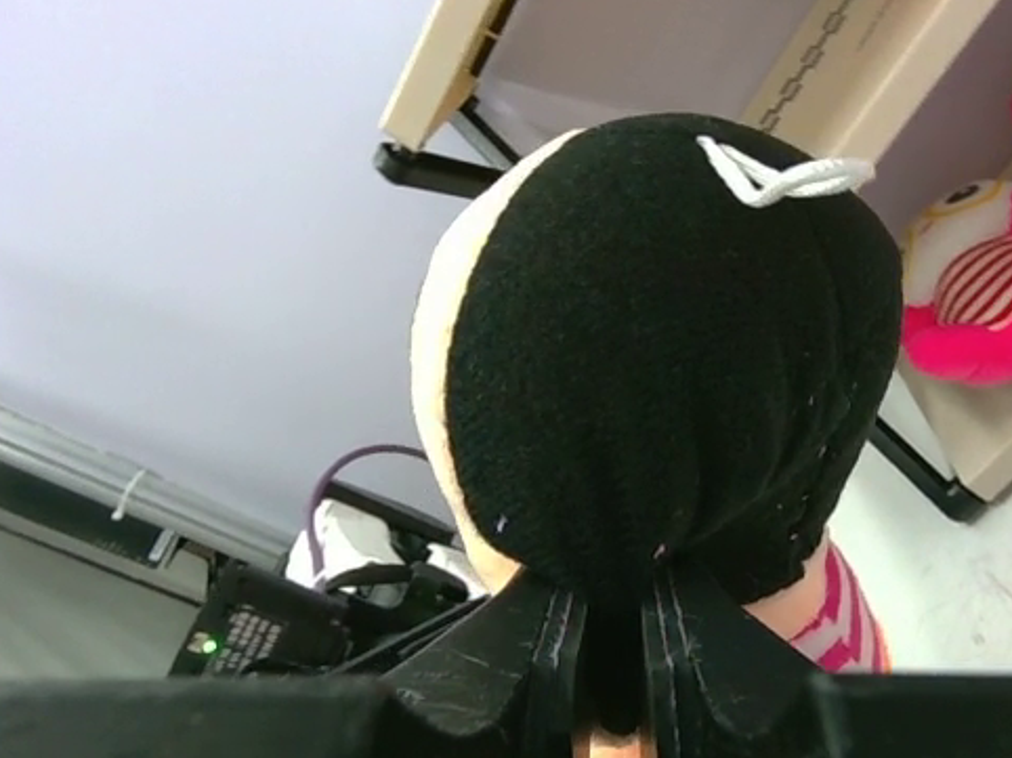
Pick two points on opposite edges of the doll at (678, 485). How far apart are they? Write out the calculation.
Actual span ≈ 6.2 cm
Edge pixels: (468, 552), (870, 424)
Apparent span = √((870 - 468)² + (552 - 424)²) = 422 px
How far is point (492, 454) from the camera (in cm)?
10.6
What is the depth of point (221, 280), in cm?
70.0
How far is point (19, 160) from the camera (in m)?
0.645
